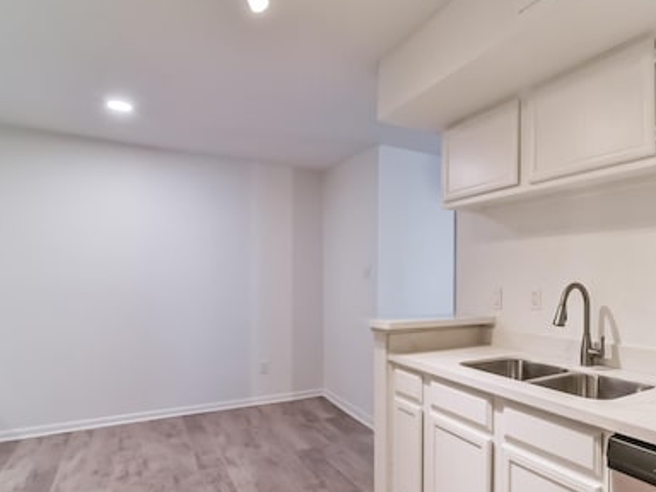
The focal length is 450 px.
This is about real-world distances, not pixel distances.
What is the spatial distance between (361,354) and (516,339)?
2028 millimetres

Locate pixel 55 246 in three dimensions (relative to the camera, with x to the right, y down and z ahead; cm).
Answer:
(-216, 3, 418)

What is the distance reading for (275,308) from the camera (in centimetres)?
482

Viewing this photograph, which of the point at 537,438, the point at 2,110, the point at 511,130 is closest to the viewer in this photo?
the point at 537,438

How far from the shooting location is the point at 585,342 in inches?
70.3

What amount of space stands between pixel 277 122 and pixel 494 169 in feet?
6.37

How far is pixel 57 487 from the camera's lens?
3.05 m

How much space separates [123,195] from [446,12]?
11.0 feet

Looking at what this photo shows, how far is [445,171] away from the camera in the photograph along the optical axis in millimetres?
2581

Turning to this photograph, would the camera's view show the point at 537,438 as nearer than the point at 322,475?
Yes

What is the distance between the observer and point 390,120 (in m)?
2.59

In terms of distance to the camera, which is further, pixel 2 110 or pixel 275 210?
pixel 275 210

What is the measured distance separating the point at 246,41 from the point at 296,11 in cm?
41

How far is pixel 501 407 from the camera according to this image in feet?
5.27

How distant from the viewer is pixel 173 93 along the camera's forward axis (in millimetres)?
3184

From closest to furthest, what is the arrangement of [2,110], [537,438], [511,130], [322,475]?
[537,438] < [511,130] < [322,475] < [2,110]

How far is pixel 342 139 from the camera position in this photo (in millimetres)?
3957

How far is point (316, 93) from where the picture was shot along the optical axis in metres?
3.02

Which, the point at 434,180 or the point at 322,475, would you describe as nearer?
the point at 322,475

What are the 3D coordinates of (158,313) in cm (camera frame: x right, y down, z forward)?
(-149, 63, 444)

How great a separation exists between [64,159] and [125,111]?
3.27ft

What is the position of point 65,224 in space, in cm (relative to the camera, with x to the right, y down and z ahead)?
(-210, -15, 421)

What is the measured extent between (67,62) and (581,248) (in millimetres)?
2910
